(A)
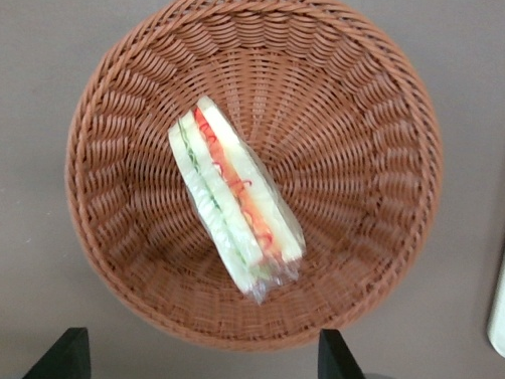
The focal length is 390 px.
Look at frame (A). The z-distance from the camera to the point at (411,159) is 0.313 metres.
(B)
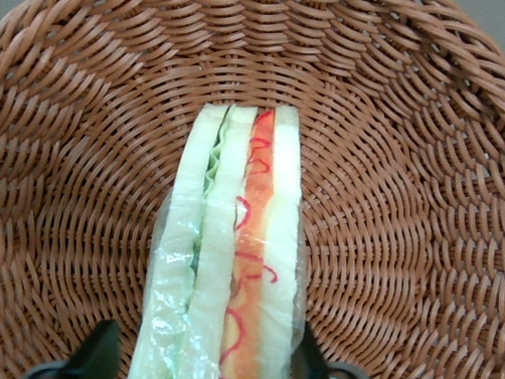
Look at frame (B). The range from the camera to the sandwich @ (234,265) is 0.135 metres.
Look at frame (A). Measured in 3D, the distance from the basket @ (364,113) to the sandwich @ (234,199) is 0.145 metres.
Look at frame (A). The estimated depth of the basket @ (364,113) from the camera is 0.335 metres.
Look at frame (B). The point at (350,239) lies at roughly 0.220 metres from the camera.
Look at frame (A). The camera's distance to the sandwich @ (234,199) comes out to 0.266 metres.
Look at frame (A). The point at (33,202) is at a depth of 0.352 metres.
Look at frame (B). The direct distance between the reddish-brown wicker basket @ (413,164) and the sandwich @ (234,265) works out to 0.131 metres.
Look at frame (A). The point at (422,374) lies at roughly 0.420 metres from the camera.
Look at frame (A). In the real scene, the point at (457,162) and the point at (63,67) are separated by 0.356 metres, point to point.
